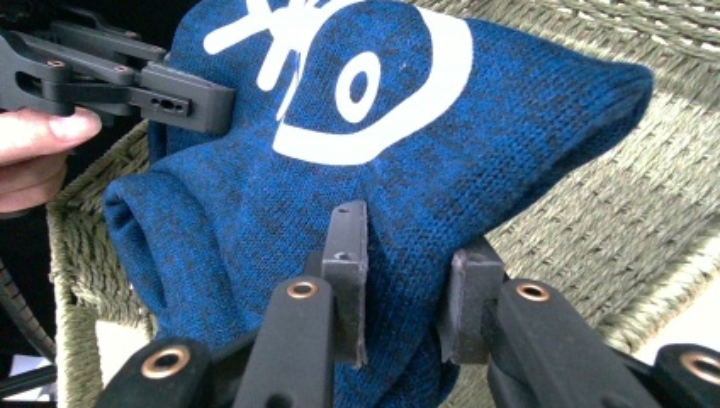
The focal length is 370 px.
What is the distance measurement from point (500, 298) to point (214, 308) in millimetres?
104

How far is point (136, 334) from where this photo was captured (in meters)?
0.218

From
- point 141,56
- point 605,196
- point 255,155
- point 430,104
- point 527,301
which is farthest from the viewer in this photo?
point 605,196

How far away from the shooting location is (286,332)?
5.9 cm

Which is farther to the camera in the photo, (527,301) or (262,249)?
(262,249)

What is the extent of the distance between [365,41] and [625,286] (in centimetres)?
18.4

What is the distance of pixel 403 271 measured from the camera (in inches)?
3.26

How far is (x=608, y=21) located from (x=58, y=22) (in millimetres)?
344

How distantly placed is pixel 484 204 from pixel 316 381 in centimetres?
4.9

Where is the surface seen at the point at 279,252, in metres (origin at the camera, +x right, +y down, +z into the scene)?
(-0.026, 0.015, 0.121)

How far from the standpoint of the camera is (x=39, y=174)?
0.188 meters

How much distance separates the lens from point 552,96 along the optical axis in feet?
0.238

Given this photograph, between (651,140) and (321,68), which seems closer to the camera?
(321,68)

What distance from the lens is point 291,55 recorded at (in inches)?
6.33

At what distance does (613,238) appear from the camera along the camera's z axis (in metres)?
0.205

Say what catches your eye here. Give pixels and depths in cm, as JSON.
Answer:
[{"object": "garment", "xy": [374, 145], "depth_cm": 10.1}]

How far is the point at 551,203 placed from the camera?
230 mm

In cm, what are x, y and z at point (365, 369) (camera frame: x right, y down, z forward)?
(0.2, 4.1, 9.1)
